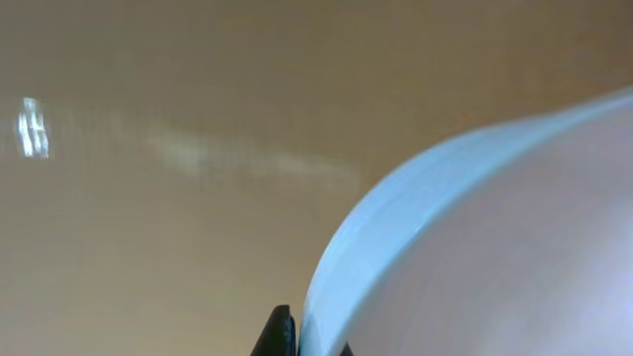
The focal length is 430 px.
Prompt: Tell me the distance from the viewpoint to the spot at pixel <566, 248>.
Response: 5.0 in

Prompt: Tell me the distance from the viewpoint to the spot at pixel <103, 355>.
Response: 16.3 in

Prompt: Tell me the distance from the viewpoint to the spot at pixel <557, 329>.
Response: 5.4 in

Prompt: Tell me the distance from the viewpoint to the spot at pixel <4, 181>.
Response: 13.8 in

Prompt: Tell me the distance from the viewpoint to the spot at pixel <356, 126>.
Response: 14.2 in

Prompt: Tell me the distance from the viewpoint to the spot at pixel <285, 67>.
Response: 13.5 in

